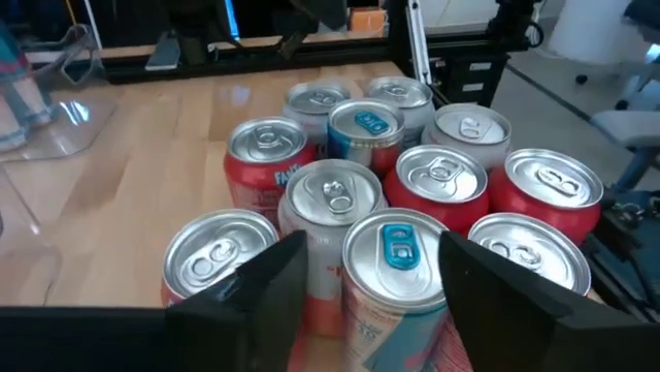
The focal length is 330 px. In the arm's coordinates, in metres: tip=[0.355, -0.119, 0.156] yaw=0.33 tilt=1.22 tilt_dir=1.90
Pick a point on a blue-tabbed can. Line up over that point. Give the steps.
Blue-tabbed can: at (397, 257)
Spot straight below the gripper: (357, 311)
Gap right in the image ≈ 0.018 m
Gap up in the image ≈ 0.019 m
Image right, in the arm's axes = (cos(yaw), sin(yaw)) = (cos(0.33), sin(0.33)) = (0.946, 0.324)
Image up, in the arm's axes = (-sin(yaw), cos(yaw)) = (-0.324, 0.946)
Move = gap right × image right + gap up × image up = 0.018 × (0.946, 0.324) + 0.019 × (-0.324, 0.946) = (0.011, 0.024) m
Target = tip + move = (0.355, -0.119) + (0.011, 0.024) = (0.366, -0.095) m
Length of the move = √(0.011² + 0.024²) = 0.026 m
Lined up before the move (within 0.02 m)? 0.026 ≥ 0.02, so no
